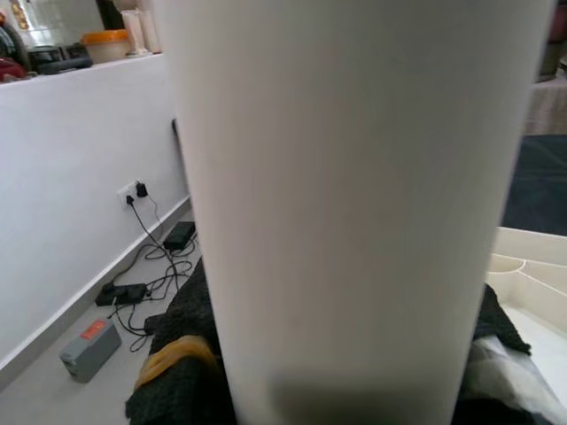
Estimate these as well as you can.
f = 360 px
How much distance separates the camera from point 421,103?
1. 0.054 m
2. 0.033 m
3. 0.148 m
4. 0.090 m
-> 1. 0.054 m
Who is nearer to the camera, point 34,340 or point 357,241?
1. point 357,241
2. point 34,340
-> 1. point 357,241
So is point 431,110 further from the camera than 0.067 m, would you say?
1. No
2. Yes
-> 1. No
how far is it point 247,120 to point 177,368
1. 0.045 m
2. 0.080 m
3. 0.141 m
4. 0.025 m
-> 1. 0.045 m
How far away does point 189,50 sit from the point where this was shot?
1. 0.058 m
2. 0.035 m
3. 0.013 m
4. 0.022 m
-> 1. 0.058 m
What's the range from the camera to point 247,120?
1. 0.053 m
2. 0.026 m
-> 1. 0.053 m
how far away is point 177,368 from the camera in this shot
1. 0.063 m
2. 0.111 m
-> 1. 0.063 m
